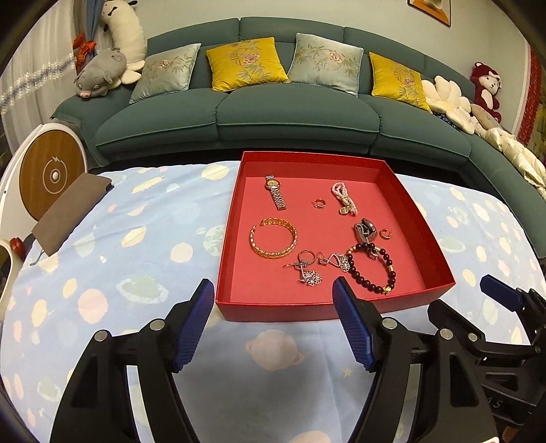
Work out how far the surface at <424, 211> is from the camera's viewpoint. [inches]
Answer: 12.0 in
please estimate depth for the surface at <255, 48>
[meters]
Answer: 0.873 m
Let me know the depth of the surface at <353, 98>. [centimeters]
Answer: 84.8 cm
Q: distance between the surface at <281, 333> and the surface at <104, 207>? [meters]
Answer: 0.356 m
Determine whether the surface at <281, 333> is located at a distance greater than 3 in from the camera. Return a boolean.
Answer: true
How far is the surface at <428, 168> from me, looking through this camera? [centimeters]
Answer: 100.2 cm
